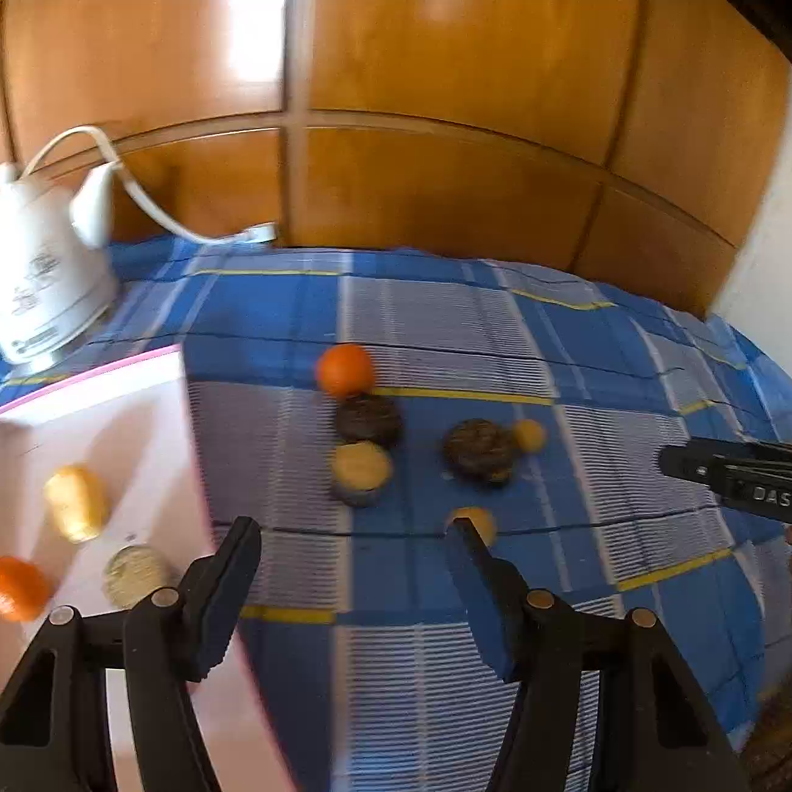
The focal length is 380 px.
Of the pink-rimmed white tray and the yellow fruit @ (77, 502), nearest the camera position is the yellow fruit.
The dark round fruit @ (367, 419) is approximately 4 cm in width.
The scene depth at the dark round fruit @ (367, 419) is 22 cm.
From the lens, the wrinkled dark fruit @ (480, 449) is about 22 cm away.
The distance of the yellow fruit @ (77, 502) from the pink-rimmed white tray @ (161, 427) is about 8 cm.
